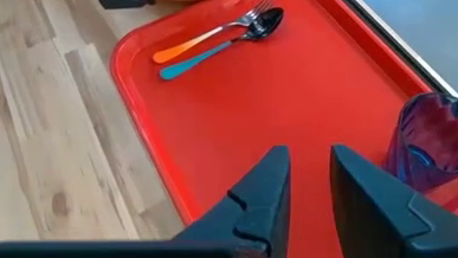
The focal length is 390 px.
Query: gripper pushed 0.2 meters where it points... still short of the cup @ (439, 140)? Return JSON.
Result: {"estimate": true}
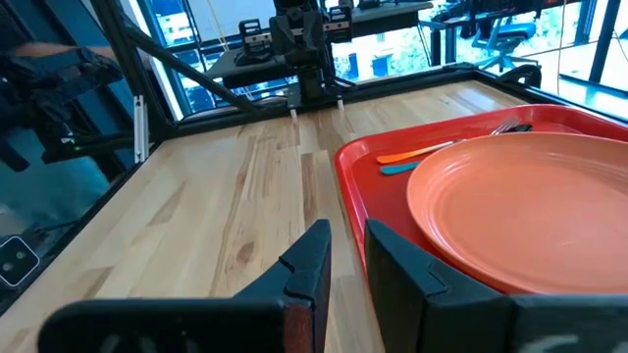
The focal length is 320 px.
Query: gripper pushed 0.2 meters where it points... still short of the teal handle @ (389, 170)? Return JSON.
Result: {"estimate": true}
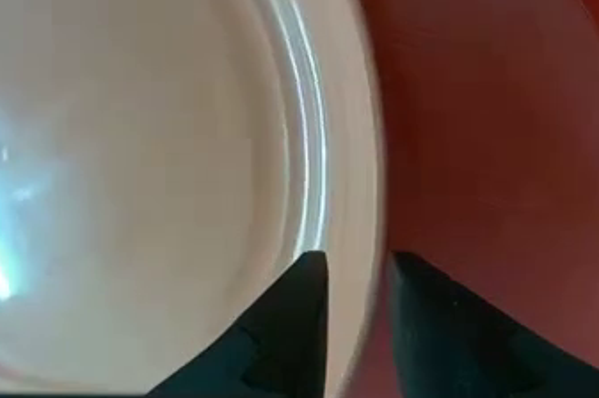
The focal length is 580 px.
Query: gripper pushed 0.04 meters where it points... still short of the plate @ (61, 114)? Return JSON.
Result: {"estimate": true}
